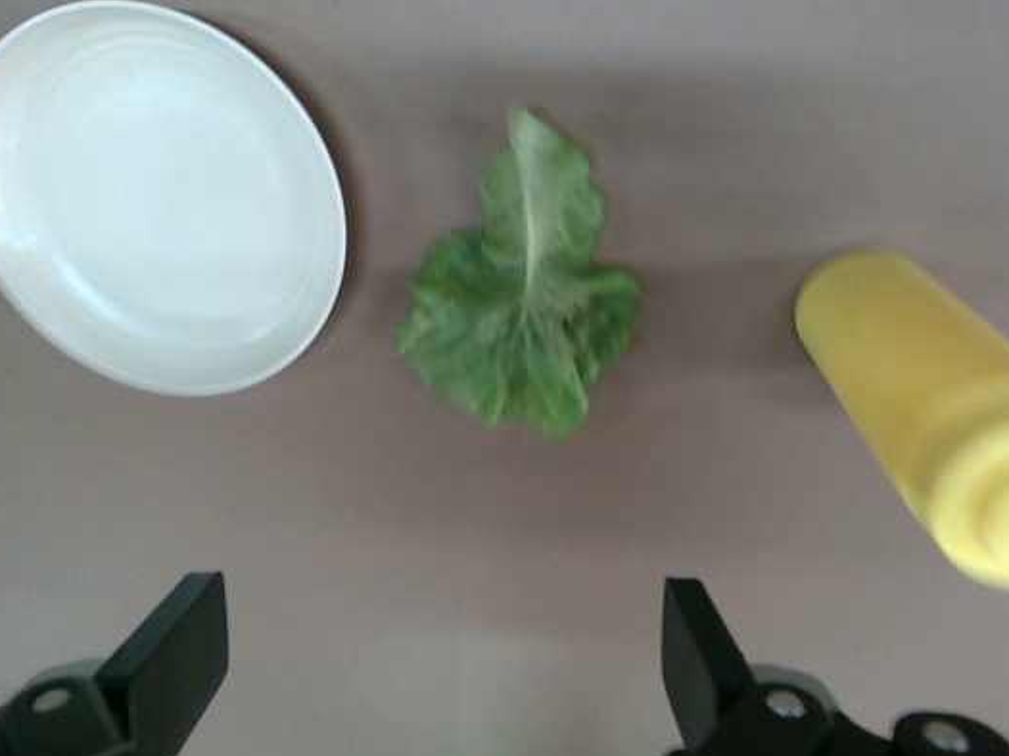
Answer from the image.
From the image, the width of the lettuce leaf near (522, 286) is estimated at 10.9 cm.
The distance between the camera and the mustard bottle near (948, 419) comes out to 23.9 cm.
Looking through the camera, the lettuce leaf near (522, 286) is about 37.2 cm away.
